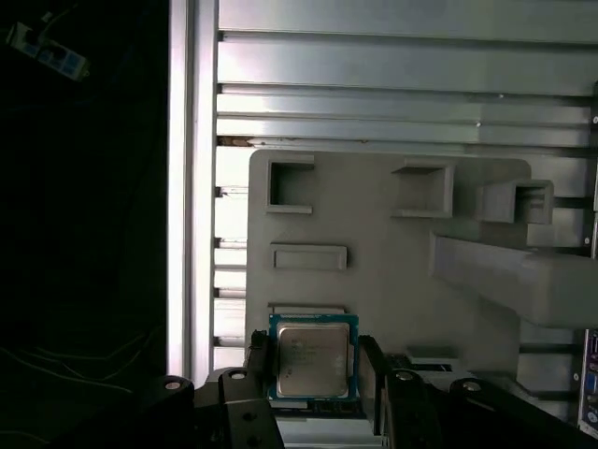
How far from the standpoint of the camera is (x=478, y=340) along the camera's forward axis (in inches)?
11.50

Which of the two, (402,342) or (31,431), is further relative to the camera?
(31,431)

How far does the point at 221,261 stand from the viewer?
29.5 cm

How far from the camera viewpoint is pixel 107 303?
1149mm

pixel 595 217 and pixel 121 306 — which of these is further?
pixel 121 306

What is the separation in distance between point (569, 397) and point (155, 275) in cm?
107.2

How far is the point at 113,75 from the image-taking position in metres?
1.10

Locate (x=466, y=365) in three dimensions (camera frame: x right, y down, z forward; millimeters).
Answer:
(135, 106, 293)

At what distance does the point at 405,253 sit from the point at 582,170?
157mm

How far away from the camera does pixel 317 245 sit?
27.8 cm

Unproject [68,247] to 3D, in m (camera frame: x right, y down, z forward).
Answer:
(-0.706, 0.049, 1.135)

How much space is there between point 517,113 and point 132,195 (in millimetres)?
1077

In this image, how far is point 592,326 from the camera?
150 millimetres

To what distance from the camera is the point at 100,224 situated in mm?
1130

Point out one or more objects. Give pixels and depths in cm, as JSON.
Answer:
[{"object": "cpu", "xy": [313, 360], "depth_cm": 15.4}, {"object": "grey fixture plate", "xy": [392, 270], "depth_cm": 28.8}, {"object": "tall block", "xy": [523, 277], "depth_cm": 15.9}]

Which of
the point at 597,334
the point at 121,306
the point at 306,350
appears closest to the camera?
the point at 306,350

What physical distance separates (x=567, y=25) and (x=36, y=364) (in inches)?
58.24

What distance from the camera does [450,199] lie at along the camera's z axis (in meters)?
0.25
